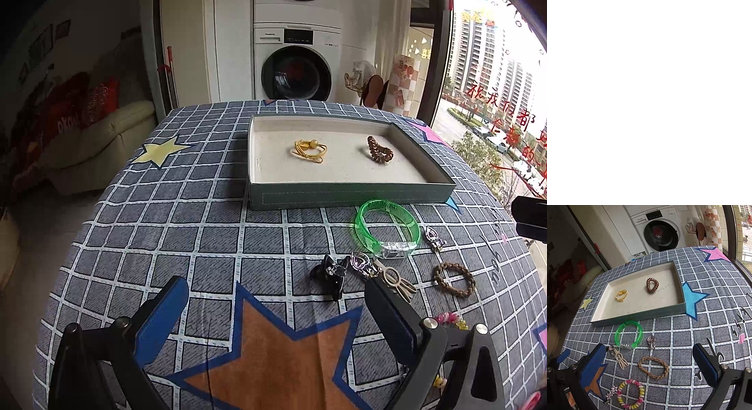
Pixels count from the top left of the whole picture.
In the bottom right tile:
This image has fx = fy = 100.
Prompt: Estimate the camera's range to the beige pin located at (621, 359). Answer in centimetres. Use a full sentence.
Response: Measured from the camera, the beige pin located at (621, 359) is 21.0cm away.

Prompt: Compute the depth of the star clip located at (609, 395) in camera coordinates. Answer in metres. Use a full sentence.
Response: From the lens, the star clip located at (609, 395) is about 0.157m away.

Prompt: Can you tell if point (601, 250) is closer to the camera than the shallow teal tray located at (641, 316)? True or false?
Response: False

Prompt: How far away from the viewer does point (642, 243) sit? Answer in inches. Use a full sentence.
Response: Point (642, 243) sits 51.5in from the camera.

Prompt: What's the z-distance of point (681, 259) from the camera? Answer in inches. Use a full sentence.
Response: The distance between the lens and point (681, 259) is 15.2in.

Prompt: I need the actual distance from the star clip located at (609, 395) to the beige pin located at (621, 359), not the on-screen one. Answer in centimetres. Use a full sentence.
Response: Taking depth into account, the star clip located at (609, 395) and the beige pin located at (621, 359) are 9.8cm apart.

